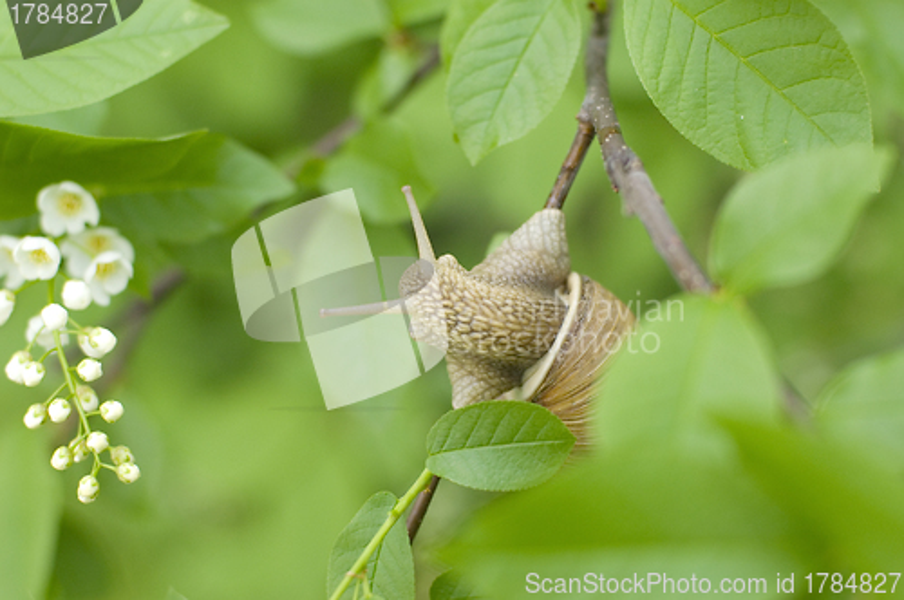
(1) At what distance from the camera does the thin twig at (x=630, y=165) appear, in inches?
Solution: About 6.2 inches.
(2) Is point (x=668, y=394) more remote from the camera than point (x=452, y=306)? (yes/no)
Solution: No.
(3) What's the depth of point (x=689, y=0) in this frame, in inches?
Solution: About 6.3 inches.
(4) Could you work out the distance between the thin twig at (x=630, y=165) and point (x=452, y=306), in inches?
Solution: About 2.4 inches.
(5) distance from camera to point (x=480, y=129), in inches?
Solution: About 7.1 inches.
